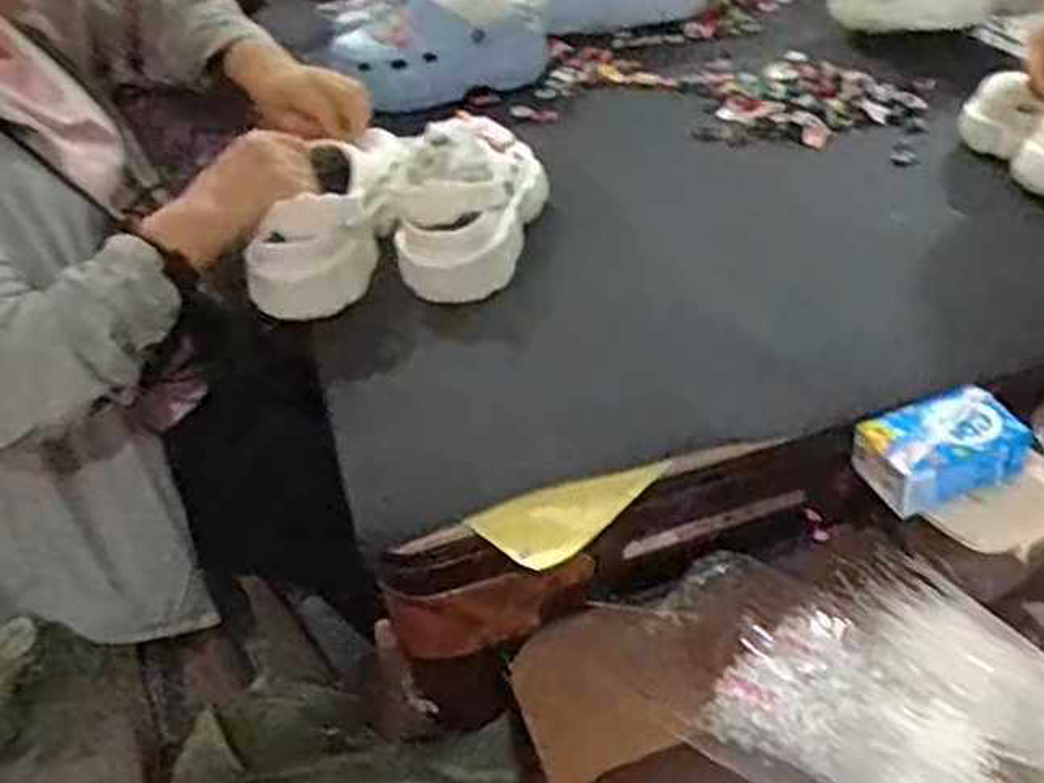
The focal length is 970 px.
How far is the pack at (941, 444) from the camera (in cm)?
69.8
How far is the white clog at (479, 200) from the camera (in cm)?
89.2
